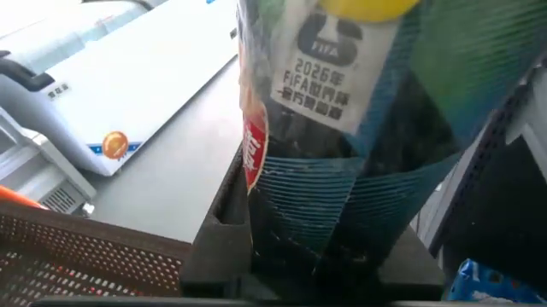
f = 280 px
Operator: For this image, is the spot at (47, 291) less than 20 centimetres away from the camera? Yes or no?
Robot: no
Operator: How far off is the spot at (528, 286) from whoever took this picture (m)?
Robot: 0.436
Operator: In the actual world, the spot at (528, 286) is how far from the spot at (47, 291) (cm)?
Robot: 68.2
